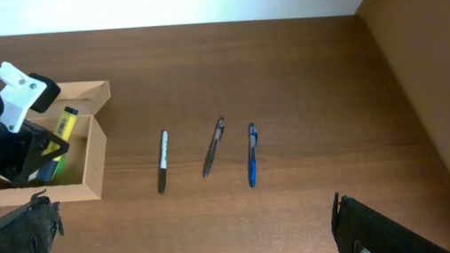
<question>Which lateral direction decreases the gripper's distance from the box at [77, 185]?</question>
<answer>left</answer>
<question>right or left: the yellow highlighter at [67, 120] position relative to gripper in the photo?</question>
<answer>left</answer>
